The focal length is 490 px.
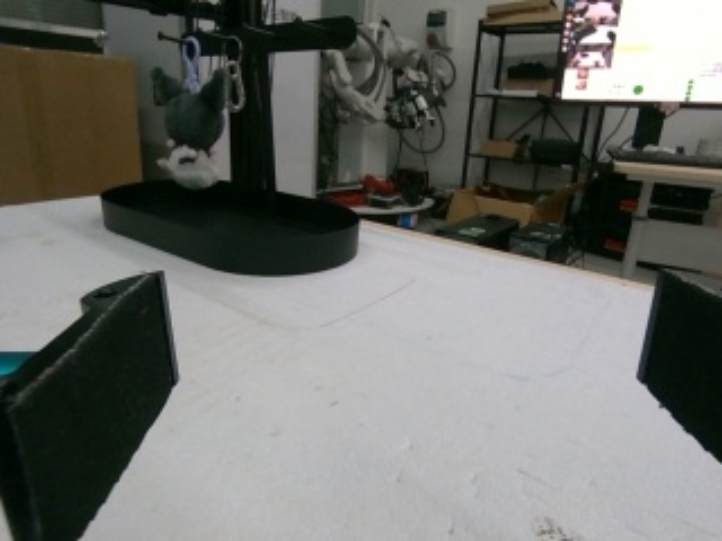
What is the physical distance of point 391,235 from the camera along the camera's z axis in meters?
0.503

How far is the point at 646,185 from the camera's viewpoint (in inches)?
60.81

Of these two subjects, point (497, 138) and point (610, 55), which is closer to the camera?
point (610, 55)

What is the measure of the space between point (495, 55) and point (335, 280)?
10.458 ft

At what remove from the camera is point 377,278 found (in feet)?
1.263

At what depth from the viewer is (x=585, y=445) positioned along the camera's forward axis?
0.204 metres

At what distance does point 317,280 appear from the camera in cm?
37.2

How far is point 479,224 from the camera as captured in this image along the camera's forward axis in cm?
177.7

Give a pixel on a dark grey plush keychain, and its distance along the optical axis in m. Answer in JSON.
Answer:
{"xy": [190, 122], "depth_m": 0.514}

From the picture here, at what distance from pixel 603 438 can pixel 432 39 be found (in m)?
3.367

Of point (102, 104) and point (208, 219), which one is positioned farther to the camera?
point (102, 104)

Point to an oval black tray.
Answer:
(226, 231)

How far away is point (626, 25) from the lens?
145.2 centimetres

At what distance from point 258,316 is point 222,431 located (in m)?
0.113

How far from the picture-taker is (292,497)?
171 millimetres

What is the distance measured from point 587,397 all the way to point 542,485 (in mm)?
73

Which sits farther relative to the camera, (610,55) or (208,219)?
(610,55)

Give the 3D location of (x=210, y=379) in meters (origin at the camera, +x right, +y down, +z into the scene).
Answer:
(-0.073, 0.053, 0.237)

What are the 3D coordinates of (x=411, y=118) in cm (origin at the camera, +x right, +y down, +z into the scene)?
(31.0, -93.5, 301.1)
